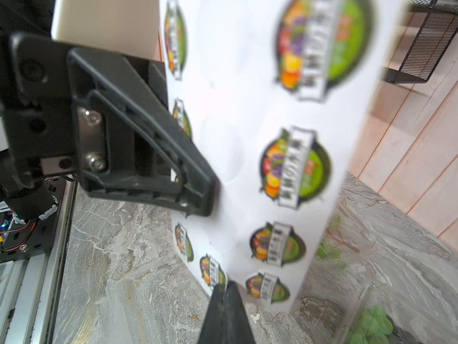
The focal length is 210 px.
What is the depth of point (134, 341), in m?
0.277
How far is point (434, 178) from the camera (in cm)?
46.0
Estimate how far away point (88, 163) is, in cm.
10.5
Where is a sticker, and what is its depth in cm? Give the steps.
Location: (294, 166)
Opposite edges: (270, 197), (317, 142)
Span in the image = √((317 − 270)² + (197 − 142)²) = 72 px
Actual span ≈ 2.3 cm
Distance = focal length × actual span ÷ span in the image = 210 × 2.3 ÷ 72 = 6.7 cm
